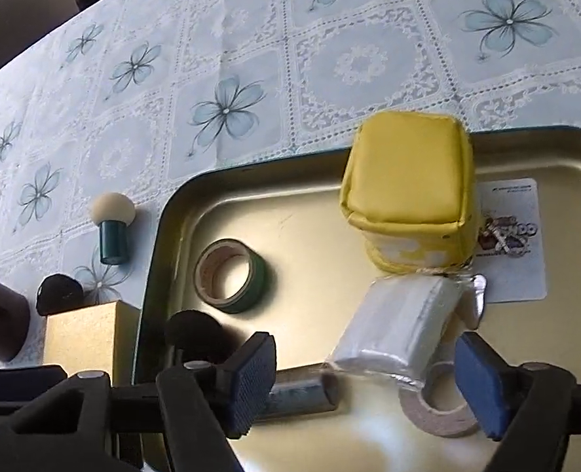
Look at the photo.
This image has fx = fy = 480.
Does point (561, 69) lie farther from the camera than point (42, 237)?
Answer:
no
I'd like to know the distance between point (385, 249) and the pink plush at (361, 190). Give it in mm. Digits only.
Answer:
not visible
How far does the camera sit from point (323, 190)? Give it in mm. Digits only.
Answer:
335
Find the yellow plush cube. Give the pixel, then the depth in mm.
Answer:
(406, 188), 230 mm
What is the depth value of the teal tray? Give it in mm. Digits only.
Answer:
no teal tray visible
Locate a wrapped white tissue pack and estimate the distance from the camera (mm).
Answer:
(400, 326), 232 mm
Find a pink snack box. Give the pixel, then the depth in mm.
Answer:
not in frame
